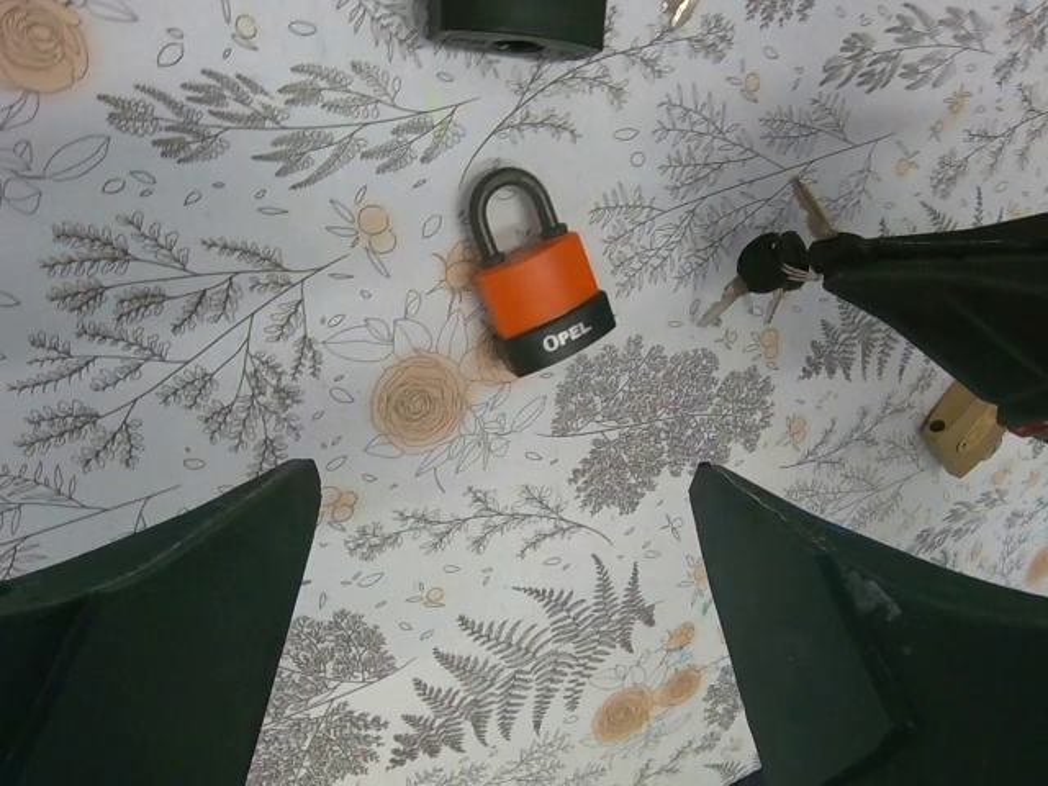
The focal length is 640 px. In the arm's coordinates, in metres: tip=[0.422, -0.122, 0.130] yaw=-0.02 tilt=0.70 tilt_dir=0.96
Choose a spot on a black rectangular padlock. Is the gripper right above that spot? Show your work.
Black rectangular padlock: pixel (551, 28)
Where the gripper would land: (386, 363)
Gap right in the image ≈ 0.050 m
Gap up in the image ≈ 0.112 m
Image right, in the arm's axes = (cos(yaw), sin(yaw)) = (cos(-0.02), sin(-0.02)) = (1.000, -0.020)
Image up, in the arm's axes = (-sin(yaw), cos(yaw)) = (0.020, 1.000)
Move = gap right · image right + gap up · image up = 0.050 · (1.000, -0.020) + 0.112 · (0.020, 1.000) = (0.052, 0.111) m
New position = tip + move = (0.422, -0.122) + (0.052, 0.111) = (0.474, -0.011) m
Distance to move = √(0.052² + 0.111²) = 0.123 m
Lined up (within 0.02 m)? 0.123 ≥ 0.02, so no
